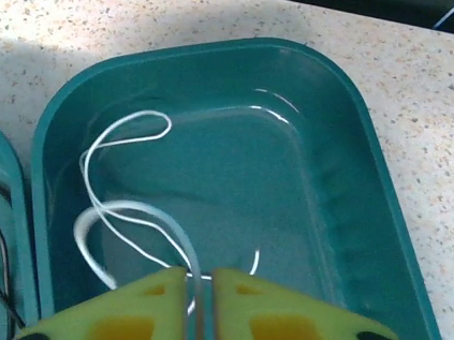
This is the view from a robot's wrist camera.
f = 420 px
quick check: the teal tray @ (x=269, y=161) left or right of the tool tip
Right
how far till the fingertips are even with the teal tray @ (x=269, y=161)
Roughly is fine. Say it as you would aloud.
Sixteen centimetres
